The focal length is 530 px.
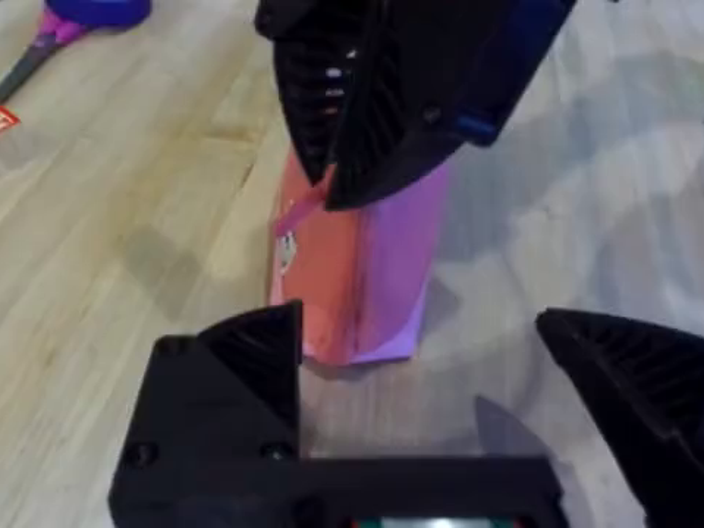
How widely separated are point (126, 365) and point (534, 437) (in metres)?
0.210

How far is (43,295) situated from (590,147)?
1.277ft

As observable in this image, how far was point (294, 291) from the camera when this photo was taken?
0.266 meters

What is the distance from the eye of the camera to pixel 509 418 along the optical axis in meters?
0.274

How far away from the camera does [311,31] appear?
17.3 centimetres

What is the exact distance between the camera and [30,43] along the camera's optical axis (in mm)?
455

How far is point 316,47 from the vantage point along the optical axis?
6.94 inches

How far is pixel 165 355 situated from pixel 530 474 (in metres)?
0.096

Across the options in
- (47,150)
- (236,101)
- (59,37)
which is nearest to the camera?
(47,150)

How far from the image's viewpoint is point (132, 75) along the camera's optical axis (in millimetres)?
434

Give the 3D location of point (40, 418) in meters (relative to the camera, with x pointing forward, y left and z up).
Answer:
(0.252, 0.154, -0.077)

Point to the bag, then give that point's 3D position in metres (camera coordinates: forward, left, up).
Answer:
[357,286], at (0.241, -0.002, -0.010)

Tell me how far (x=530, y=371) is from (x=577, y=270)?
83mm

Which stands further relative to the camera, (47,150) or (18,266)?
(47,150)

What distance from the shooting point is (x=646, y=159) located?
16.25 inches

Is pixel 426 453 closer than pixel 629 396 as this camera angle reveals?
No

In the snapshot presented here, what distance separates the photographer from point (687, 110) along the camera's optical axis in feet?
1.494

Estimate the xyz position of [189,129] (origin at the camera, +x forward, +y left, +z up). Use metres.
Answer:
(0.396, 0.122, 0.101)
